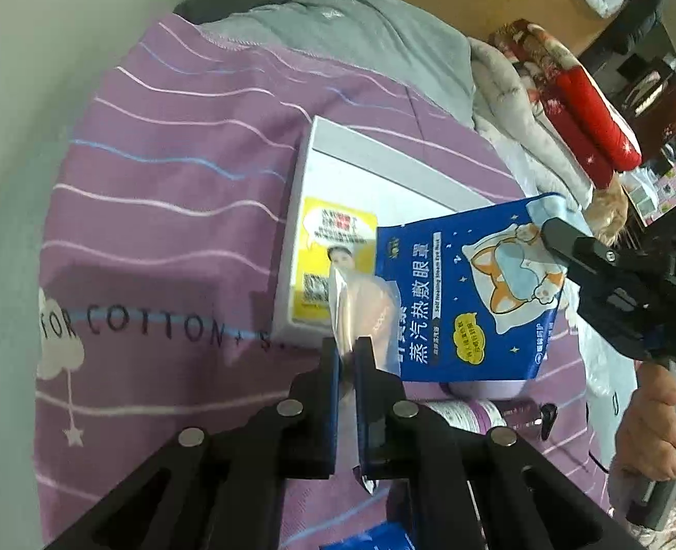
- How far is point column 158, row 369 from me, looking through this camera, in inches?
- It's 4.8 in away.
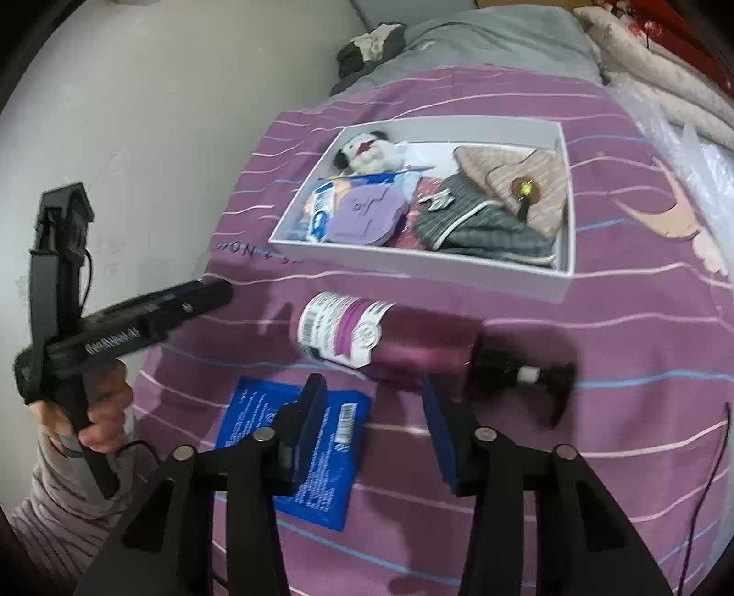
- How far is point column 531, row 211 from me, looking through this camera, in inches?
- It's 6.5 in away.
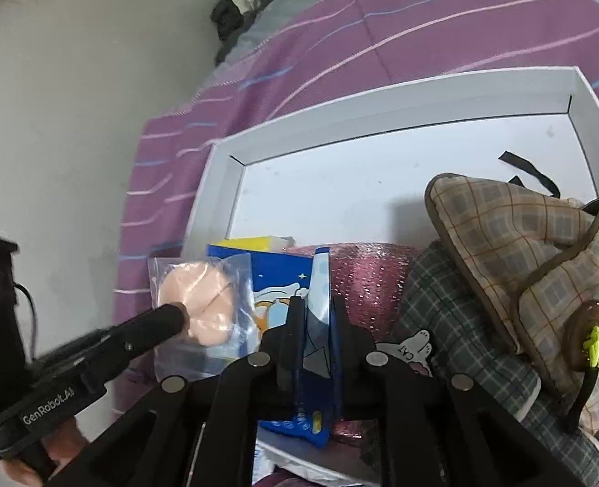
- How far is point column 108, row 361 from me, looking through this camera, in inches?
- It's 3.8 in away.
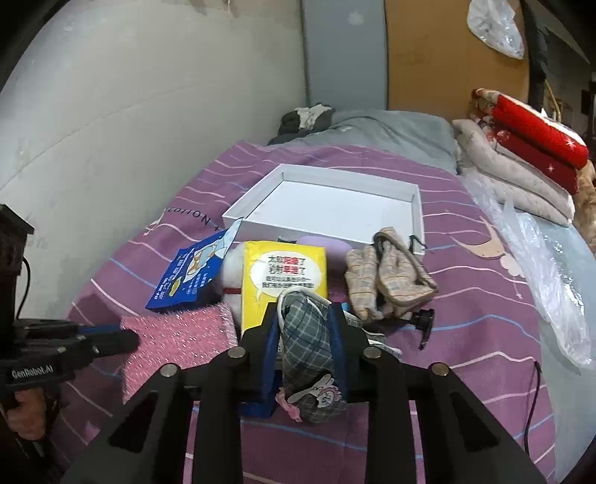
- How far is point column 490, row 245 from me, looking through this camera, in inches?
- It's 10.6 in away.
